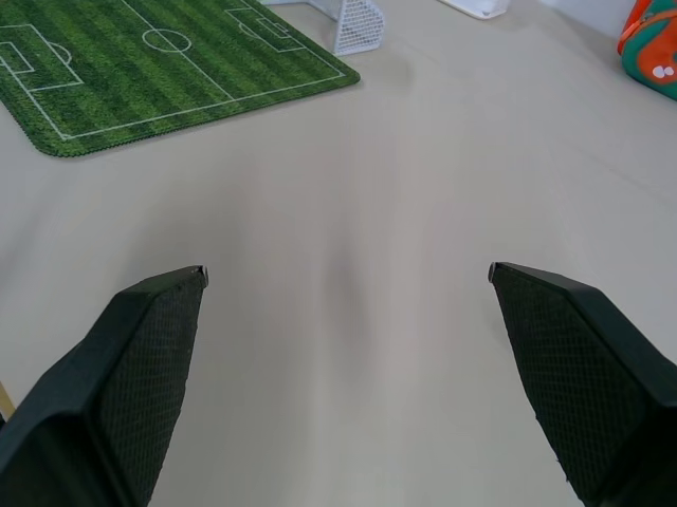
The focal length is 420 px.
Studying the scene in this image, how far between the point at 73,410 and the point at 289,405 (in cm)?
10.7

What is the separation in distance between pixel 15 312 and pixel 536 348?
0.162m

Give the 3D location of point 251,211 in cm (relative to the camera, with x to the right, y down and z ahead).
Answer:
(-4.2, -2.1, 21.3)

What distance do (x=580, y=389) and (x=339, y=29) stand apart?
34.1 cm

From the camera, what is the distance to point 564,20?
2.002 ft

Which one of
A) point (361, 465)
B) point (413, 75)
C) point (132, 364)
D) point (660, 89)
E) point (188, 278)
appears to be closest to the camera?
point (132, 364)

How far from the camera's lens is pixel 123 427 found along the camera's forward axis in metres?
0.061

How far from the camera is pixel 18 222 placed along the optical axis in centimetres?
16.9

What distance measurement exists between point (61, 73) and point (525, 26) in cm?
56.4

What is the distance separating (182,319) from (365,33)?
0.337 m

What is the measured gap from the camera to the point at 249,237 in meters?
0.202

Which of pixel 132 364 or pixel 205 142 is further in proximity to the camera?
pixel 205 142

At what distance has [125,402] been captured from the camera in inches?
2.43

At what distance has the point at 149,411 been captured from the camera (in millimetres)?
69

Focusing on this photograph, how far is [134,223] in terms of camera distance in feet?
0.604

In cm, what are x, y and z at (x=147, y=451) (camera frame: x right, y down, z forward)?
(-3.1, 3.3, 6.9)

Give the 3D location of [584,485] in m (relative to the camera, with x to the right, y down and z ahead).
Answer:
(0.041, 0.038, 0.068)

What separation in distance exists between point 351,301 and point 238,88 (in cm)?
16.5

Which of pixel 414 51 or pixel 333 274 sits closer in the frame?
pixel 333 274

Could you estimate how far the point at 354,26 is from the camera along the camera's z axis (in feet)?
1.125

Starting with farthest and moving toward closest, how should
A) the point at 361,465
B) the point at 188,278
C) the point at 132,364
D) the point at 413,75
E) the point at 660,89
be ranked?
the point at 660,89
the point at 413,75
the point at 361,465
the point at 188,278
the point at 132,364

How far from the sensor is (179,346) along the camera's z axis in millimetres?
83

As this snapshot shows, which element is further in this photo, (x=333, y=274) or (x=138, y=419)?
(x=333, y=274)
